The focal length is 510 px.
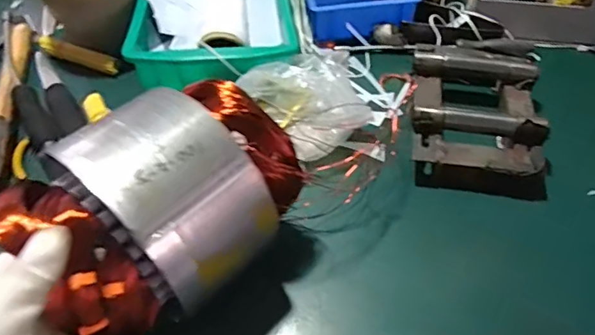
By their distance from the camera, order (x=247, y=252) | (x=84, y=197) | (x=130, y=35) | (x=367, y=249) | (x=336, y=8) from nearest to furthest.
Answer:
1. (x=84, y=197)
2. (x=247, y=252)
3. (x=367, y=249)
4. (x=130, y=35)
5. (x=336, y=8)

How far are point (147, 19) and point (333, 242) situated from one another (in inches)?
12.97

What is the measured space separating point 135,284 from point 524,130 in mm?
377

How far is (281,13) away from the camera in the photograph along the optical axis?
596 millimetres

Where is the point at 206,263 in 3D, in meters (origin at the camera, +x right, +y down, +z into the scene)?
(-0.061, 0.066, 0.357)

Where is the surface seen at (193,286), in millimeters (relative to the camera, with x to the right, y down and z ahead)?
(-69, 81, 356)

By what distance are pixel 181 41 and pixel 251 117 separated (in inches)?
9.20

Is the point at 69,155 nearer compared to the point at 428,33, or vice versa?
the point at 69,155

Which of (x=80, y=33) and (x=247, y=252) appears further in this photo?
(x=80, y=33)

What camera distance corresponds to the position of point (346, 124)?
0.506m

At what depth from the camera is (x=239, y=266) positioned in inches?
14.99

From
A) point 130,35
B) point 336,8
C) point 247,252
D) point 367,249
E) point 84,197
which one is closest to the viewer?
point 84,197

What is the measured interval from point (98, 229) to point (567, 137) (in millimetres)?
502

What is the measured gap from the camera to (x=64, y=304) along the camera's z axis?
0.330 m

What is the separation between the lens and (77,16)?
0.586 metres

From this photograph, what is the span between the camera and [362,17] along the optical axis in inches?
25.32

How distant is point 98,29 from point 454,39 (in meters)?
0.434

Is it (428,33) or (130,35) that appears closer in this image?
(130,35)

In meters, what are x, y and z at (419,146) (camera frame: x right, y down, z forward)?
(0.122, -0.021, 0.494)

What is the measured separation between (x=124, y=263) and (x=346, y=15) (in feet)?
1.420

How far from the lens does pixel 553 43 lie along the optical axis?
25.38 inches

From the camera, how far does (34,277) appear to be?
288 millimetres

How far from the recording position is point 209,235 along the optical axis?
352 millimetres
